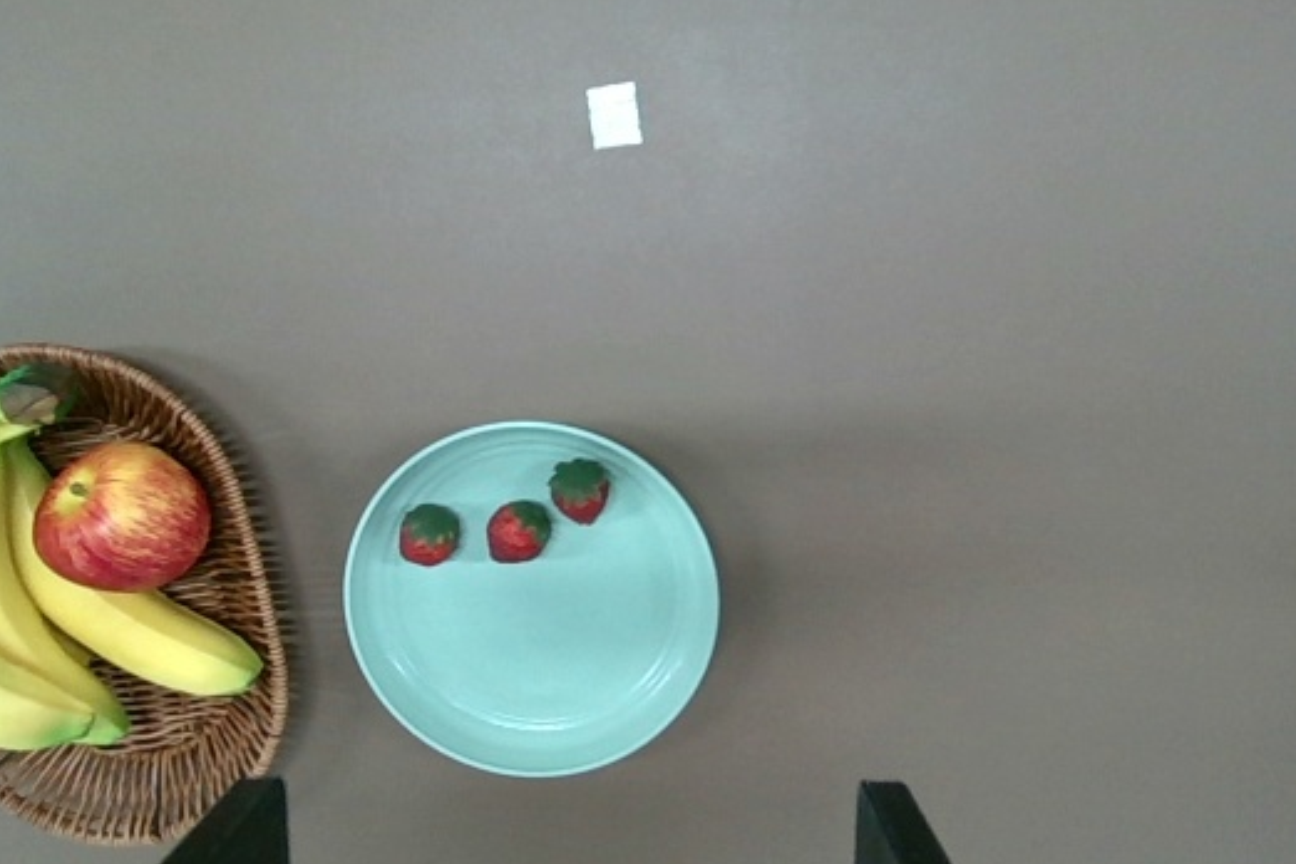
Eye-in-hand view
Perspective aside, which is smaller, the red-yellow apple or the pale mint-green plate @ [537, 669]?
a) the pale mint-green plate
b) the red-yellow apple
b)
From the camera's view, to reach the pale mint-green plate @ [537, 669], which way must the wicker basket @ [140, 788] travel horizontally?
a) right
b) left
a)
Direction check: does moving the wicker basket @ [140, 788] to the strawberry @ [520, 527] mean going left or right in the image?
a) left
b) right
b)
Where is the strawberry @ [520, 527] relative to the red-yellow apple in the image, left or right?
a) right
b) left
a)
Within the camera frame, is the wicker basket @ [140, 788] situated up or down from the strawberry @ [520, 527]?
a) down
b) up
a)
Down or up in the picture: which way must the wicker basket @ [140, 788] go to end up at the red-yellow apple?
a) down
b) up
b)
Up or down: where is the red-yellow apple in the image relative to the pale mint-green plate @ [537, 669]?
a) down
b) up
b)
